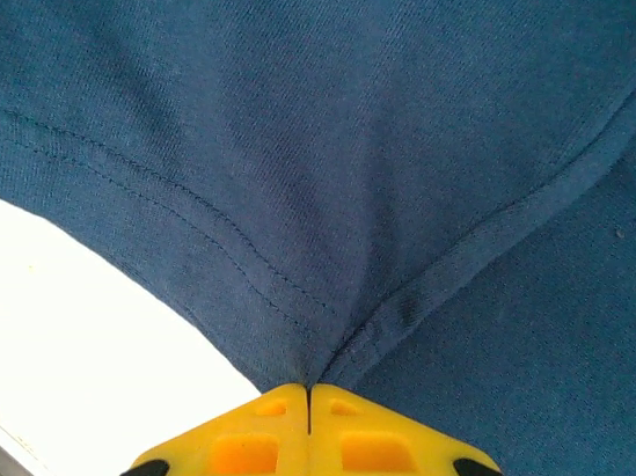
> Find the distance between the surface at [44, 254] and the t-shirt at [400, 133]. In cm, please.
10.6 cm
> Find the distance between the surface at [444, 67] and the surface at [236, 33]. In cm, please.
4.5 cm
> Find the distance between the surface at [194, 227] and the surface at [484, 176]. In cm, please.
6.8 cm
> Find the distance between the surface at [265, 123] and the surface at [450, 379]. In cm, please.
7.4 cm
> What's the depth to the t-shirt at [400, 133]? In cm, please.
10.0 cm
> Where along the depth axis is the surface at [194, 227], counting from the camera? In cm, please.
11.1 cm
